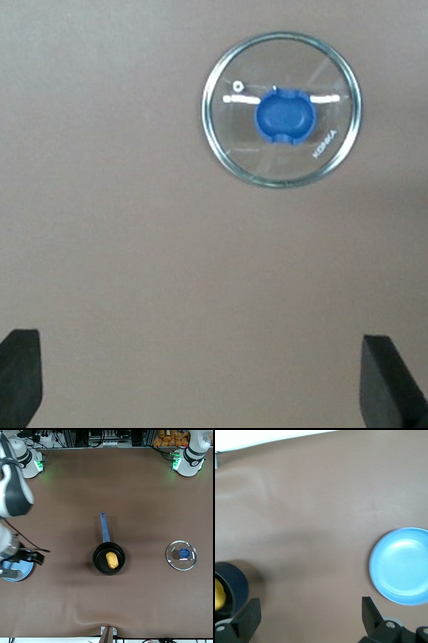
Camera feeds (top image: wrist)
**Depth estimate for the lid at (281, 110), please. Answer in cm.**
Roughly 55.5 cm from the viewpoint.

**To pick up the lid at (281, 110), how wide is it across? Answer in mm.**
Around 173 mm across.

